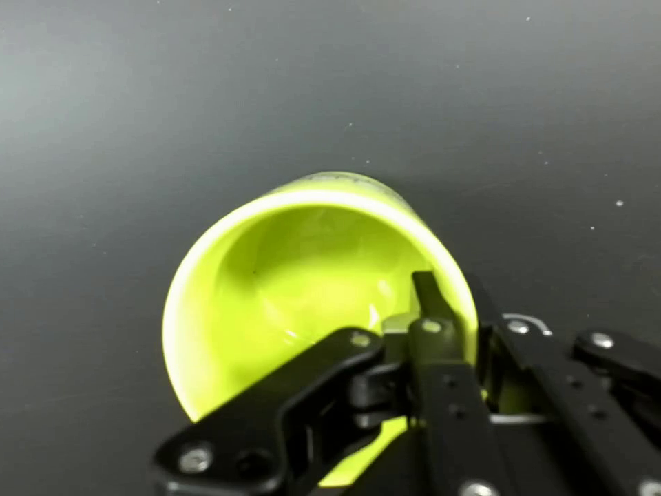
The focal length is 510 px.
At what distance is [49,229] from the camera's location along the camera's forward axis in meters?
0.250

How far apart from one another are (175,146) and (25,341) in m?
0.131

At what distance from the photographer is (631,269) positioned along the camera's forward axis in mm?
220

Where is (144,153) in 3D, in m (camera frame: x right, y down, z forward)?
(-0.084, -0.043, 0.235)

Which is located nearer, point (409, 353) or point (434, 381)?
point (434, 381)

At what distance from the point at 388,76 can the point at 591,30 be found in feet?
0.273

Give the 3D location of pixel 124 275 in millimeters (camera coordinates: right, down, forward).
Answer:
(-99, 14, 251)

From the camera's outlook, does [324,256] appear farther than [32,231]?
No

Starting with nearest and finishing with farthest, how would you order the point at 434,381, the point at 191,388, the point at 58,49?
the point at 434,381 < the point at 191,388 < the point at 58,49

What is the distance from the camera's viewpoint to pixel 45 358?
0.268m

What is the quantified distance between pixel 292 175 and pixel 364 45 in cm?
6.3

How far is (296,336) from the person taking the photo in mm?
218

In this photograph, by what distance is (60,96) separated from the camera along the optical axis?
0.234 metres

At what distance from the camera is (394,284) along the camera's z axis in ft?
0.724

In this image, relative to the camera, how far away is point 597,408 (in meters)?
0.088

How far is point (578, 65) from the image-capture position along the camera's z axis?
0.666 feet

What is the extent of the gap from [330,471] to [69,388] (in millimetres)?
211

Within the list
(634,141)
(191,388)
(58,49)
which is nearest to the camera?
(191,388)

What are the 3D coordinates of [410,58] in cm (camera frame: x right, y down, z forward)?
(3.3, -8.0, 21.1)

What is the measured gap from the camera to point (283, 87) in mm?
220

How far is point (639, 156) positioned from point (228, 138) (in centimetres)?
17.8

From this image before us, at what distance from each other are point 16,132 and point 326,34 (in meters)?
0.149

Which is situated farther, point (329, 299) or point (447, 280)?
point (329, 299)
